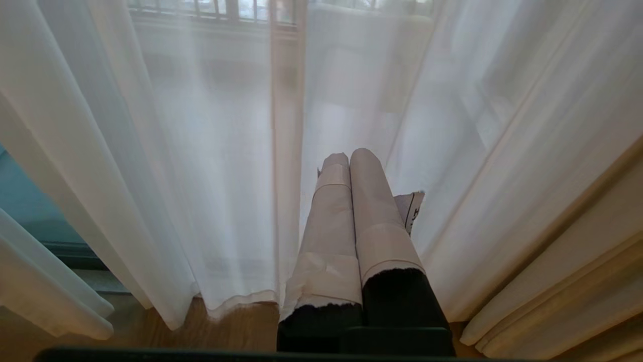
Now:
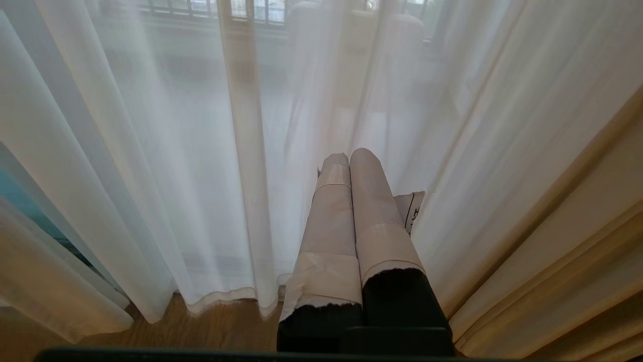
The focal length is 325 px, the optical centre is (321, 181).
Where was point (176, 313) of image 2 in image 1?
[196, 318]
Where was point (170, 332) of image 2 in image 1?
[191, 336]
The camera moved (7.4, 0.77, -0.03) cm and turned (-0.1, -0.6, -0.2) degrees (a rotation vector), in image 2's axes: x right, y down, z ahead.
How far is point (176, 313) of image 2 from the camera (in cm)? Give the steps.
In image 1: (196, 318)
Lens distortion: small
Corrected for the turn = (196, 318) rotated by (0.1, 0.6, 0.2) degrees = (200, 316)
Shift in x = 200 - 176 = 24 px
Pixels from centre = 200 - 321 = -121 px
Depth = (focal length · move right - pixels from centre · move ahead) / shift = (325 · 7.4 - (-121) · (-0.03)) / 24 = (2405 - 3.63) / 24 = 2401.37 / 24 = 100.1 cm
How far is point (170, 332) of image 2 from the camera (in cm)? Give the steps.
In image 1: (191, 336)
Lens distortion: small
Corrected for the turn = (191, 336) rotated by (0.1, 0.6, 0.2) degrees = (195, 334)
Shift in x = 195 - 170 = 25 px
Pixels from centre = 195 - 321 = -126 px
Depth = (focal length · move right - pixels from centre · move ahead) / shift = (325 · 7.4 - (-126) · (-0.03)) / 25 = (2405 - 3.78) / 25 = 2401.22 / 25 = 96.0 cm
